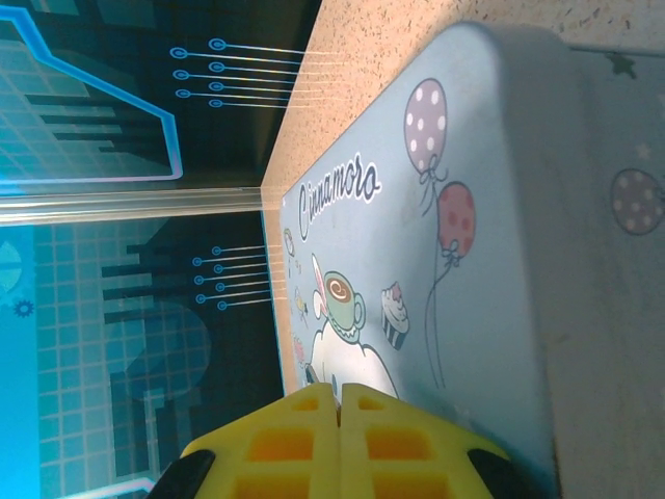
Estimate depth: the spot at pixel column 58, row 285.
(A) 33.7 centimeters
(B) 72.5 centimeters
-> (B) 72.5 centimeters
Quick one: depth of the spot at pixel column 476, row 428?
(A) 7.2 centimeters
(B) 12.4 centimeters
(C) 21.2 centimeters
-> (A) 7.2 centimeters
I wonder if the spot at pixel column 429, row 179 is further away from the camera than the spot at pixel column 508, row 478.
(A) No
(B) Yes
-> (B) Yes
